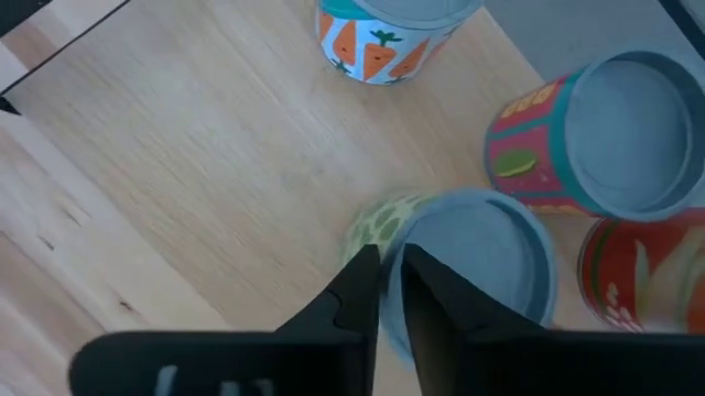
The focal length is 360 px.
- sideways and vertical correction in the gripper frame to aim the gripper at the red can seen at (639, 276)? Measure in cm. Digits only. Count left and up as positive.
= -11.9, -3.4
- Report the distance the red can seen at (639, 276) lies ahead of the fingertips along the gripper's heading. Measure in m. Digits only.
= 0.045
